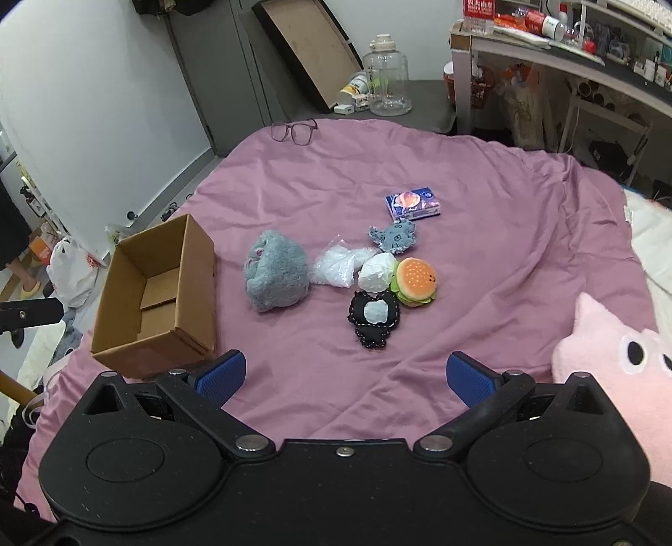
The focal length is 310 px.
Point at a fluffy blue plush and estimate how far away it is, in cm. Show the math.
Pixel: (276, 266)
Opposite edges: (271, 230), (280, 307)
Apparent size = √((280 - 271)² + (307 - 230)²) = 78 px
True size ≈ 9.5 cm
Depth = focal length · true size / apparent size = 310 · 9.5 / 78 = 37.8 cm
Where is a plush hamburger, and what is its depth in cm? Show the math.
Pixel: (414, 281)
Opposite edges: (411, 306), (416, 258)
Apparent size = √((416 - 411)² + (306 - 258)²) = 48 px
True size ≈ 5.8 cm
Depth = focal length · true size / apparent size = 310 · 5.8 / 48 = 37.5 cm
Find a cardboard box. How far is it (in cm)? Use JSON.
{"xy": [155, 321], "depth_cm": 42.4}
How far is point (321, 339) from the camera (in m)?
0.358
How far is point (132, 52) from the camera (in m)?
0.948
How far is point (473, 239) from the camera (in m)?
0.416
